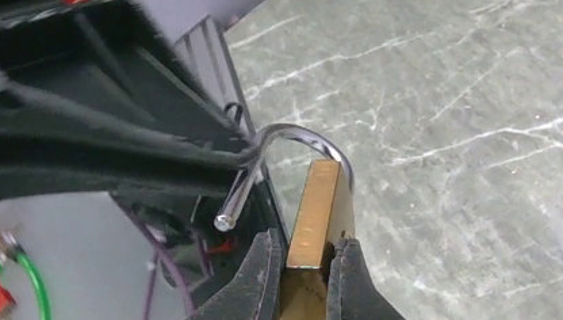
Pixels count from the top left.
Compared to point 531,80, how much farther from the lens is point 156,3? Report lengths in meters. A rough figure will do.
=> That's about 0.27 metres.
Measure point 156,3 to point 497,217, straight line. Report lengths in meters. A rough figure will do.
=> Just about 0.50 metres.
Which is further off, point 311,61 or point 502,110?
=> Point 311,61 lies farther out.
Depth estimate for point 554,210, please. Report lengths in meters. A rough figure will do.
=> That's 0.42 metres.
Is the gap between the camera and point 497,217 smaller than 0.2 metres?
=> no
Estimate depth: point 462,114. Report lengths in meters. A rough figure will do.
=> I'd say 0.50 metres.
I want to know how far point 502,110 is from point 554,210. Report lengths in meters. A rough figure will do.
=> Roughly 0.10 metres.
